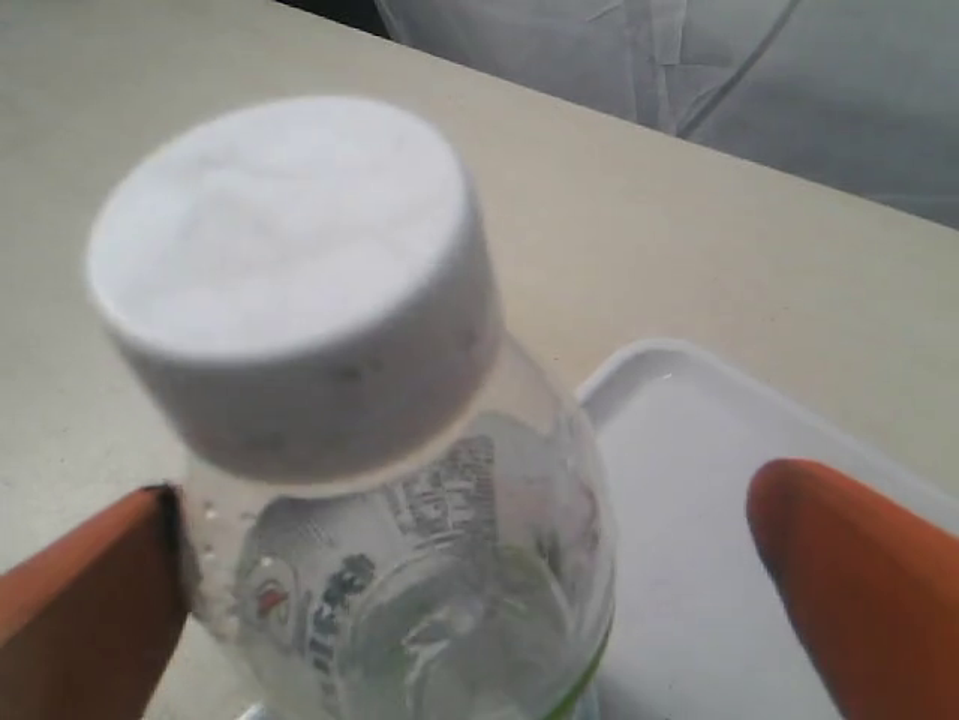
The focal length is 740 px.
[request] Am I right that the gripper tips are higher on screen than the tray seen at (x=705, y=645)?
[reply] Yes.
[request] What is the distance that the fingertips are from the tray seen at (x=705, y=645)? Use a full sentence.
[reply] The tray seen at (x=705, y=645) is located 5.3 centimeters from the end effector's fingertips.
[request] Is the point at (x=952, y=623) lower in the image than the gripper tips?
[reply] Yes.
